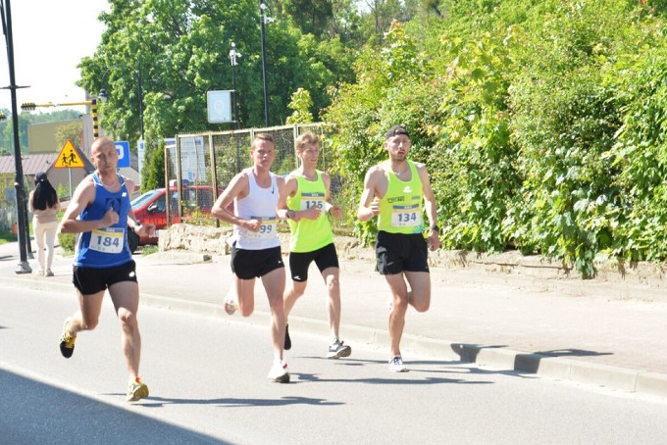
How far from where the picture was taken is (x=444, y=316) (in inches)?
480

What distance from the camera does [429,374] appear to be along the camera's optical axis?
9304mm

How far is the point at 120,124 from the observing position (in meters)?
62.6

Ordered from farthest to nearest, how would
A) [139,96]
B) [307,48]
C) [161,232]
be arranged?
[307,48] > [139,96] > [161,232]

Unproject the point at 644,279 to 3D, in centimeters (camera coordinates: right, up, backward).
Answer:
(329, -61, -1255)

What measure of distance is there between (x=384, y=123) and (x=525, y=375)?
8.41 metres

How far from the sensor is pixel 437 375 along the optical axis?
9.24 m

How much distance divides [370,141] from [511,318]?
6.36 metres

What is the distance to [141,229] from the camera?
843 centimetres

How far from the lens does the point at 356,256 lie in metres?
18.2

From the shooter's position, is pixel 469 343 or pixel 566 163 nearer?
pixel 469 343

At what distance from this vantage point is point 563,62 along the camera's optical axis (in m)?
14.1

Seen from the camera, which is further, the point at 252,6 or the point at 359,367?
the point at 252,6

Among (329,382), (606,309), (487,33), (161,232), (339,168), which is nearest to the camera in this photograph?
(329,382)

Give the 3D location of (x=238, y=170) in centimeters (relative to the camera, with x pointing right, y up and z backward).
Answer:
(-183, 102, -2310)

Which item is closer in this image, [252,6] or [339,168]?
[339,168]

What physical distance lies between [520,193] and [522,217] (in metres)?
0.35

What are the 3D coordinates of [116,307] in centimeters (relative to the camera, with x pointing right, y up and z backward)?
(-156, -61, -855)

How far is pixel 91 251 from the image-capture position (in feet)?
27.6

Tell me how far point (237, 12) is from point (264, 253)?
53884mm

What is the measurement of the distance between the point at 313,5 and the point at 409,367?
231 ft

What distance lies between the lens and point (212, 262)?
22562 mm

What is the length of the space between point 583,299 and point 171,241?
43.8ft
